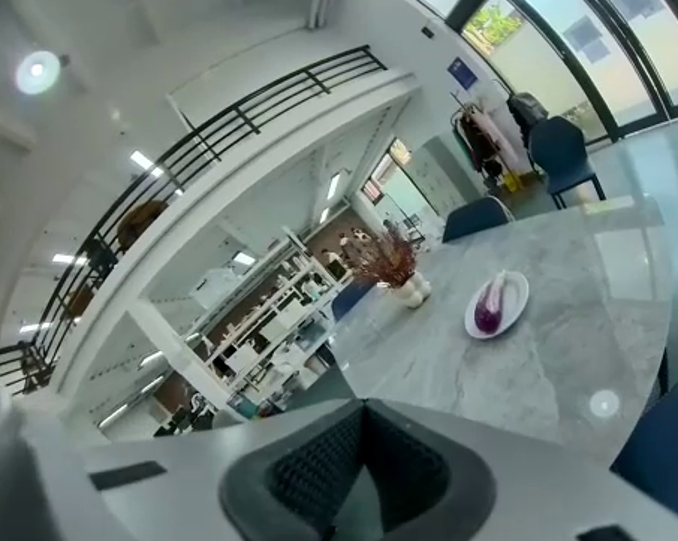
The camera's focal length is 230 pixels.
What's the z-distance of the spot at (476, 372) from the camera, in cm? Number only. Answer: 28.2
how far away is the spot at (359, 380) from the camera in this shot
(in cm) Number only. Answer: 53.3
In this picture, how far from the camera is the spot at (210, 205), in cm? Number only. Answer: 281.1
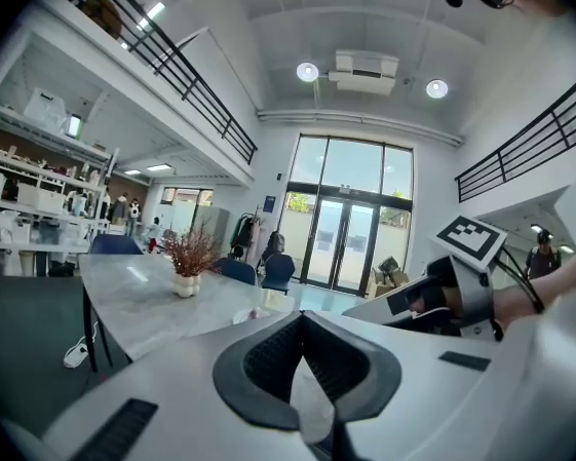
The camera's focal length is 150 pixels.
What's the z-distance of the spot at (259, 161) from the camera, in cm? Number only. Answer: 435.1
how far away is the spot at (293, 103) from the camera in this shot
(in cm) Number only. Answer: 402.4
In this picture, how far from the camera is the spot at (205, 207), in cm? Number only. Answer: 427.1
